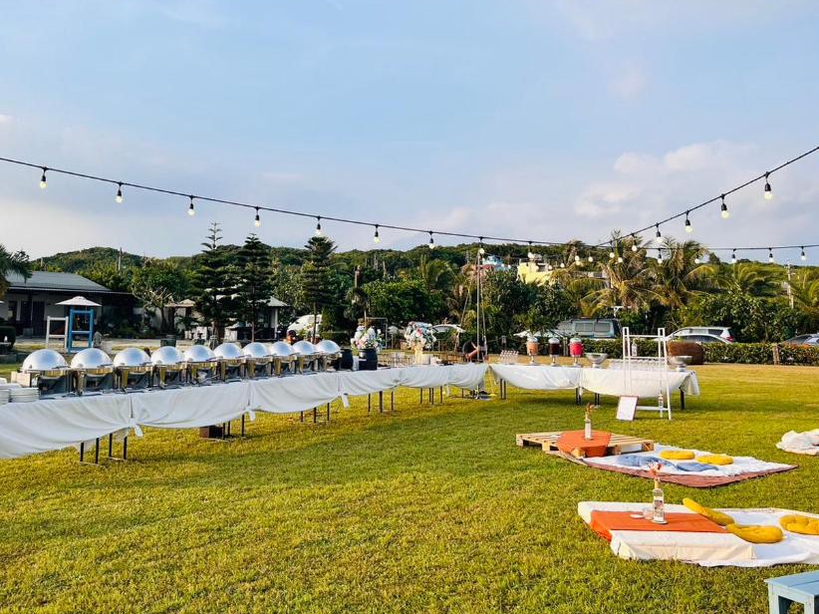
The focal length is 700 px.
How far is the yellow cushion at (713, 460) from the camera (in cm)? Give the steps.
Edges: (697, 459), (733, 460)
Real span ≈ 36.2 cm
Span in the image = √((733 - 697)² + (460 - 459)²) = 36 px
Distance = focal length · real span / span in the image = 700 · 36.2 / 36 = 703.9 cm
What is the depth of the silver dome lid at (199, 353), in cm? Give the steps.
Edges: (184, 354), (215, 354)
Real span ≈ 33.7 cm
Span in the image = 215 - 184 = 31 px
Distance = focal length · real span / span in the image = 700 · 33.7 / 31 = 761.0 cm
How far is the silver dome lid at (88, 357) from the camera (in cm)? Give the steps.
Edges: (70, 364), (111, 359)
Real span ≈ 38.3 cm
Span in the image = √((111 - 70)² + (364 - 359)²) = 41 px
Distance = focal length · real span / span in the image = 700 · 38.3 / 41 = 653.9 cm
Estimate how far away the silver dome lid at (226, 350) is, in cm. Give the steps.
Edges: (213, 352), (242, 350)
Real span ≈ 33.4 cm
Span in the image = √((242 - 213)² + (352 - 350)²) = 29 px
Distance = focal length · real span / span in the image = 700 · 33.4 / 29 = 806.2 cm
